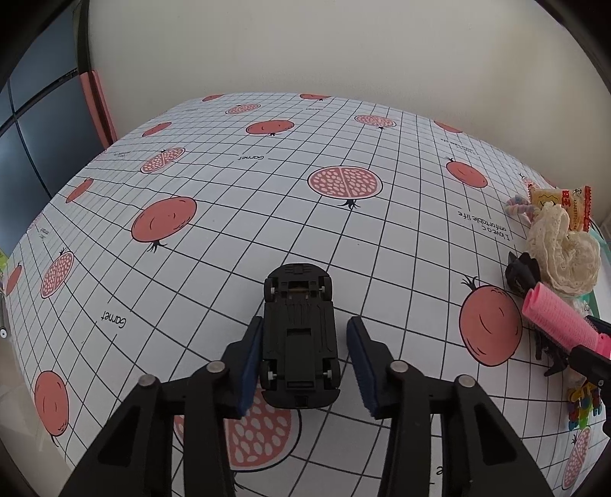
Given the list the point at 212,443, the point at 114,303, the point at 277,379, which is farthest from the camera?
the point at 114,303

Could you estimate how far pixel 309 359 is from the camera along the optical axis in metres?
0.091

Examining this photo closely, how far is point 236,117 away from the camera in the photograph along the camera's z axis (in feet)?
1.044

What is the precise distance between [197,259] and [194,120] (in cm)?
35.0

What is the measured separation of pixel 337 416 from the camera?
0.088m

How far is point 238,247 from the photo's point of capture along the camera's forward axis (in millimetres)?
148

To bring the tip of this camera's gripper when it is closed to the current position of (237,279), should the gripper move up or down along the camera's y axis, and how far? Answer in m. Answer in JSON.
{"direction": "up", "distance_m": 0.025}

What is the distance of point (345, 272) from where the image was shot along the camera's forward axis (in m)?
0.135

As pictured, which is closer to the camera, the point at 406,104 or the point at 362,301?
the point at 362,301

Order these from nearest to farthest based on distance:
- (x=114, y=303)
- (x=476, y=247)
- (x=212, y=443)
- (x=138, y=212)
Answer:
1. (x=212, y=443)
2. (x=114, y=303)
3. (x=476, y=247)
4. (x=138, y=212)

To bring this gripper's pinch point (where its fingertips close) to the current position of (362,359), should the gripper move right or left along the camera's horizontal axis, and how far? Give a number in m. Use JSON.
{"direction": "right", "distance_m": 0.023}

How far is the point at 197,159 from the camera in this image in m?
0.233

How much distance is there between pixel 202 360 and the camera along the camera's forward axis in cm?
10.5

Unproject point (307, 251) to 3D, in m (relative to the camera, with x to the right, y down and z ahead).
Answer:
(0.002, -0.007, 0.146)

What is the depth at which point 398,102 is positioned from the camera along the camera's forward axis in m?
0.386

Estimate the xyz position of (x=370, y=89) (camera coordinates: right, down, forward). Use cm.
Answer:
(13.8, -36.3, 38.2)

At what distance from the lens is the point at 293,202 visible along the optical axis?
175 millimetres

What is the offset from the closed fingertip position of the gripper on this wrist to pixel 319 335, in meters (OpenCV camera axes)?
(0.007, -0.003, -0.031)

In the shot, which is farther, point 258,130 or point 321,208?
point 258,130

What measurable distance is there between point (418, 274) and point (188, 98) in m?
0.666

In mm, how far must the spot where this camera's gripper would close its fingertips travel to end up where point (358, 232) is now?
70

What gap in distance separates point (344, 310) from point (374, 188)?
0.115 m

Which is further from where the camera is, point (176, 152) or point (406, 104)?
point (406, 104)

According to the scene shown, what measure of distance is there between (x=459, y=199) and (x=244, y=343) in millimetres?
213

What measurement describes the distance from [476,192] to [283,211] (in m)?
0.200

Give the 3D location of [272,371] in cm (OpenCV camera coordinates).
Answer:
(-1.3, 4.6, 9.1)

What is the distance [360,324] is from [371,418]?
46mm
